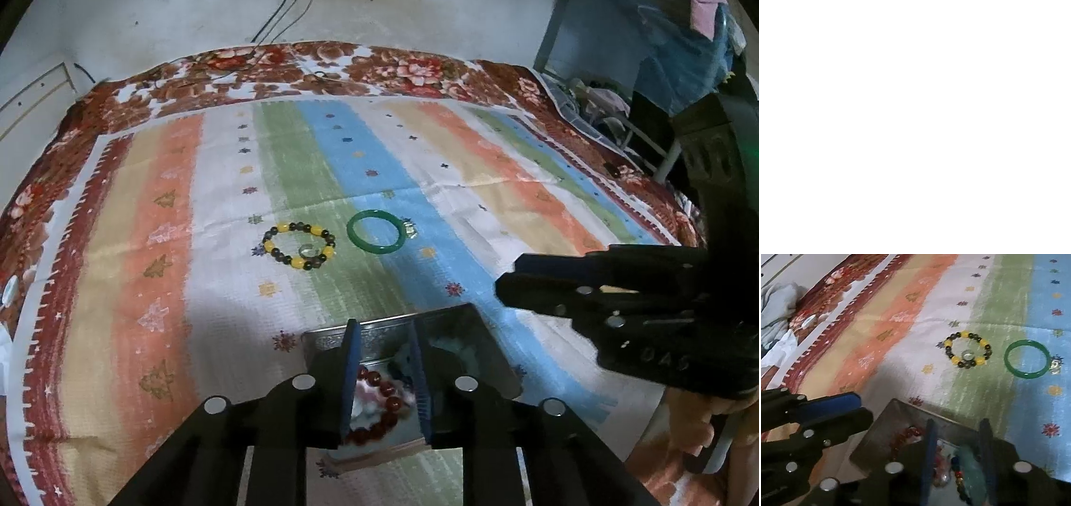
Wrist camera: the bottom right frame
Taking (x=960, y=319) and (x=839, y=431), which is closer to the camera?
(x=839, y=431)

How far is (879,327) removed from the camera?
0.462 metres

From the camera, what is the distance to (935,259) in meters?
0.595

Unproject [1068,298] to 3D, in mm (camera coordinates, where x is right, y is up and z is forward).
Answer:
(298, 166, 335)

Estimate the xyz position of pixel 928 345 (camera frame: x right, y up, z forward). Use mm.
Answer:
(21, 60, 378)

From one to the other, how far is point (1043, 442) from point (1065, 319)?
23.5cm

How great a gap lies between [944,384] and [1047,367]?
6.11 inches

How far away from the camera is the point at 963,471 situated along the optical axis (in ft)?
0.746

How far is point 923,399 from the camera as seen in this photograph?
1.033 ft

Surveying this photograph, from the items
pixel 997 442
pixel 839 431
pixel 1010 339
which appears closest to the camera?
pixel 997 442

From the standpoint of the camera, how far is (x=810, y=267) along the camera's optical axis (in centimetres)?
81.5

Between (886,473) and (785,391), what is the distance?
0.448 feet

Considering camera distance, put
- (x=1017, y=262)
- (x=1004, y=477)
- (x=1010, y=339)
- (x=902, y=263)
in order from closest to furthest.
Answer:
1. (x=1004, y=477)
2. (x=1010, y=339)
3. (x=1017, y=262)
4. (x=902, y=263)

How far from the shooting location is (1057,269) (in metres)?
0.403

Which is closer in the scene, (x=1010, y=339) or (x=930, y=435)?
(x=930, y=435)

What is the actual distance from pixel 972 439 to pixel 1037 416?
9.8cm

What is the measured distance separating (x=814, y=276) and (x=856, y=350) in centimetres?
66.6

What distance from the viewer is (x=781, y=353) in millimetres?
503

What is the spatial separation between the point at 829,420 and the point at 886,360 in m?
0.261

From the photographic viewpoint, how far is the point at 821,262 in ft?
2.773

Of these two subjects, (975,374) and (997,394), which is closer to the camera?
(997,394)

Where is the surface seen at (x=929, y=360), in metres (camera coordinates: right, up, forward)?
(0.022, 0.032, 0.355)

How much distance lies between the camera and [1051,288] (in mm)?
368
